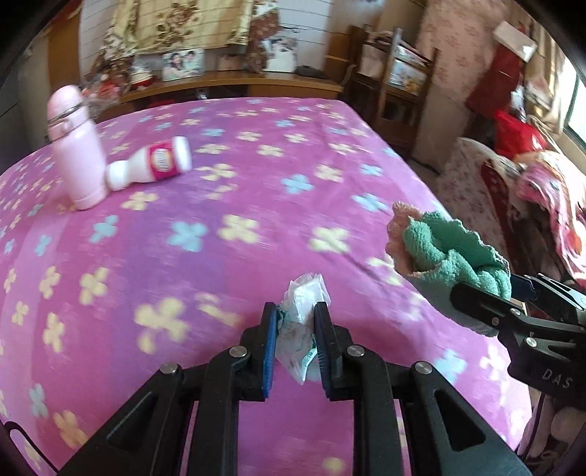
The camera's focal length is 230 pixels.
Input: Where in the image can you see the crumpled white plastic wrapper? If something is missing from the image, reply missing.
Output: (301, 322)
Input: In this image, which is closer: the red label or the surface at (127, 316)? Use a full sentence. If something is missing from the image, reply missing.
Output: In the depth comparison of the red label and the surface at (127, 316), the closer one is the surface at (127, 316).
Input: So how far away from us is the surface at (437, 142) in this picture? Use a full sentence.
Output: The distance from the camera to the surface at (437, 142) is 1.203 m.
